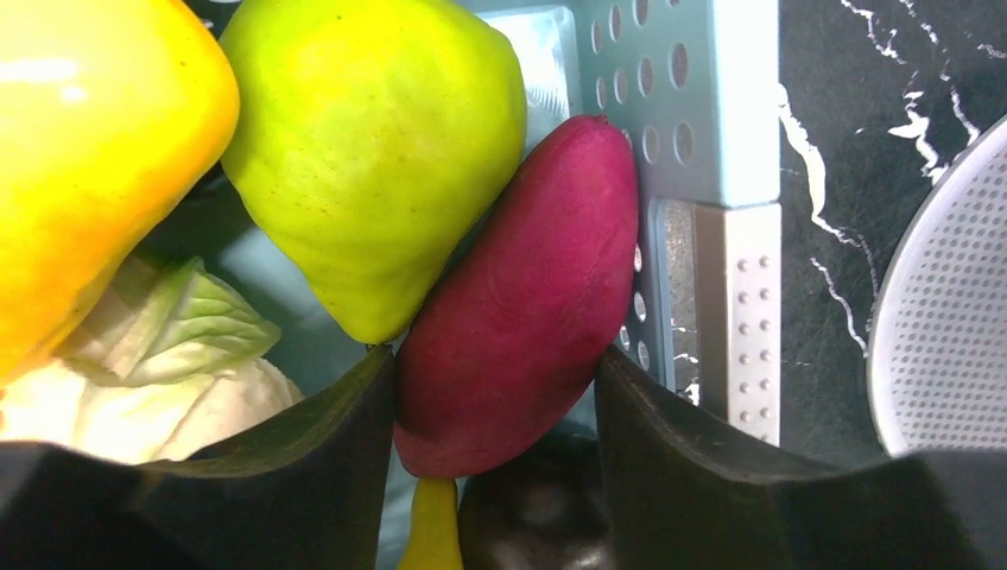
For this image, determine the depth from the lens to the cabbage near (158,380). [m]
About 0.121 m
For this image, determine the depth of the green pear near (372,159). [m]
About 0.100 m
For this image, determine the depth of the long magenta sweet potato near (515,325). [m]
About 0.123 m
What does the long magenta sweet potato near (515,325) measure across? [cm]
About 4.3 cm
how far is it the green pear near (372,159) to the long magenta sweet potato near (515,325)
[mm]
About 50 mm
